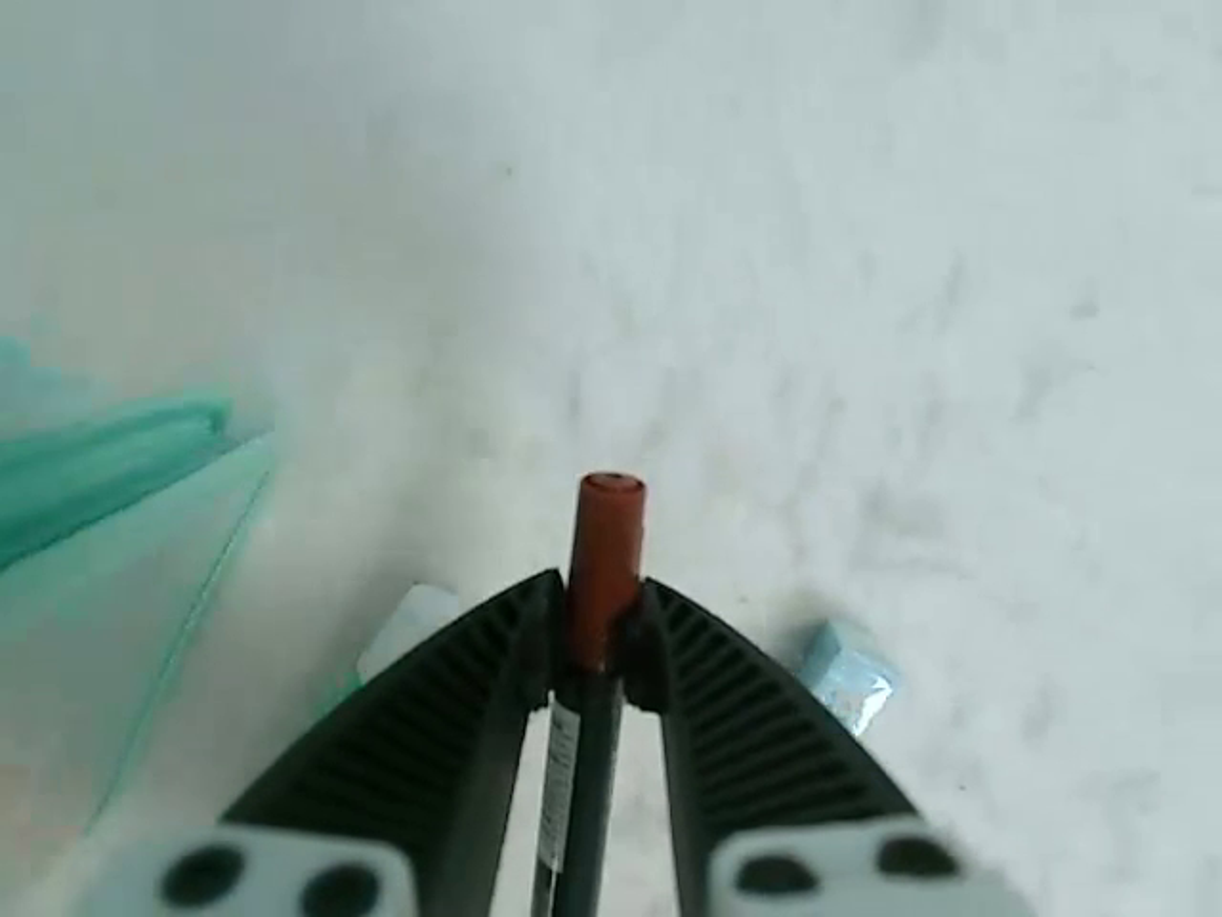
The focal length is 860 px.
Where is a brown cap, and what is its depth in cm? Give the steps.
Pixel: (608, 526)
Endpoints: (597, 669), (612, 473)
Size in pixels = sqrt((612 - 597)^2 + (669 - 473)^2) = 197 px
Physical size: about 3.0 cm
Depth = focal length * physical size / size in pixels = 860 * 3.0 / 197 = 13.1 cm
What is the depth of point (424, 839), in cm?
8.1
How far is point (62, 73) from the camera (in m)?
0.170
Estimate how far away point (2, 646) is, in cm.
20.5
